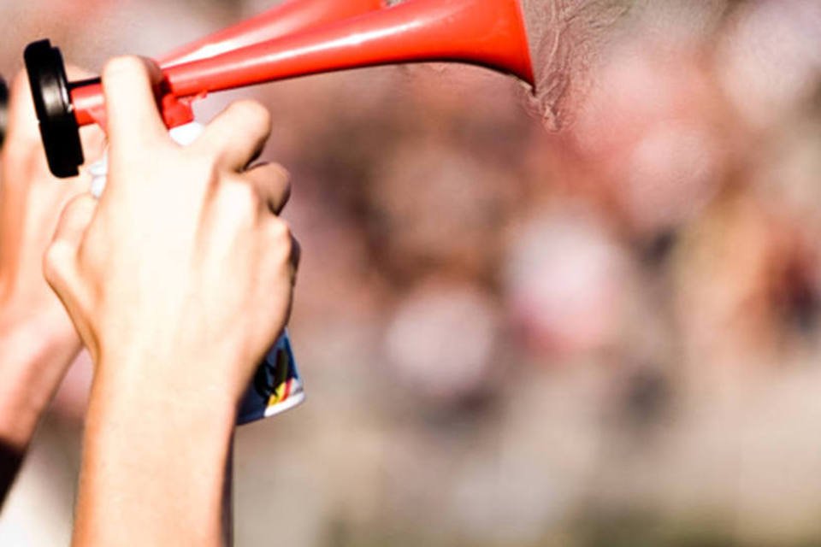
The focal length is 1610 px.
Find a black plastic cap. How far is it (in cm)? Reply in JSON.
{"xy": [55, 108], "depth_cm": 64.1}
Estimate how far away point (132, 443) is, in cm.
57.6
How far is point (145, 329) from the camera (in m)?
0.577
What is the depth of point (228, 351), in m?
0.586
